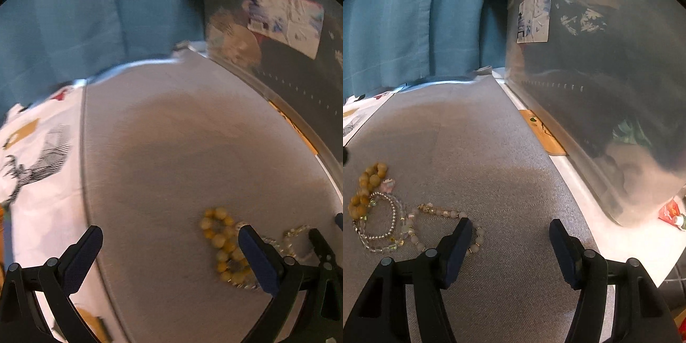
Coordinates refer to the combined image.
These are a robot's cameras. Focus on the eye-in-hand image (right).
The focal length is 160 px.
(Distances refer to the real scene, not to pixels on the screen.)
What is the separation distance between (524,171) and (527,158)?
0.067ft

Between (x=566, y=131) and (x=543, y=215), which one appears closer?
(x=543, y=215)

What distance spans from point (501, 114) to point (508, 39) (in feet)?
1.054

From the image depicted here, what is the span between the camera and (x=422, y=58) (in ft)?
1.118

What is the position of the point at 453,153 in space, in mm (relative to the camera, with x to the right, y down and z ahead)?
(-72, -21, 184)

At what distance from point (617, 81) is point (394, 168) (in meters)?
0.252

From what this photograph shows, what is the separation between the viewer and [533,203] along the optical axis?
14.4cm

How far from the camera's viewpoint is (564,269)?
7.5 centimetres

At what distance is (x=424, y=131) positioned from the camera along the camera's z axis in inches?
8.57

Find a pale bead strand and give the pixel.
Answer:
[456,214]

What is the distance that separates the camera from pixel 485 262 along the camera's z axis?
10.2cm

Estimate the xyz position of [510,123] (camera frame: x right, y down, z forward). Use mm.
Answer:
(-6, -73, 240)

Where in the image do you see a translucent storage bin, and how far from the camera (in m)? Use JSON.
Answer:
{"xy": [615, 105], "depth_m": 0.122}

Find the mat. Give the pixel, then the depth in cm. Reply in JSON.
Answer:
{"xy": [483, 158], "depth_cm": 18.1}

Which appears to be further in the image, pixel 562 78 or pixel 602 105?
pixel 562 78

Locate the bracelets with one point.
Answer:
[385,211]

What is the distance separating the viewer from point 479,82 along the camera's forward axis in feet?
1.421

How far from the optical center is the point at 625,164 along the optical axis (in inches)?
5.08

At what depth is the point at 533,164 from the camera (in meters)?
0.180

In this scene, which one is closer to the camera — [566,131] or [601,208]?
[601,208]

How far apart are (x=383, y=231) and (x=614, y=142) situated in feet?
0.758
